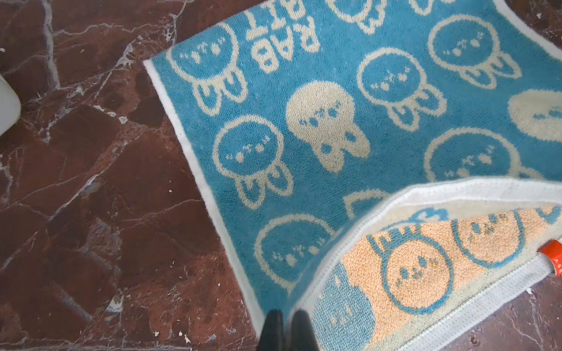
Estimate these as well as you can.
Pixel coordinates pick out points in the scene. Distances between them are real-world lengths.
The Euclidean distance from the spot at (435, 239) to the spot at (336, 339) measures 9.2cm.
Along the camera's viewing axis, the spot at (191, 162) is 21.3cm out.
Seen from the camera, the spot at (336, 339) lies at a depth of 19.8cm.
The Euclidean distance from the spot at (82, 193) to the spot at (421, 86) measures 25.5cm.
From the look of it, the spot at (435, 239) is 20.5cm from the camera.
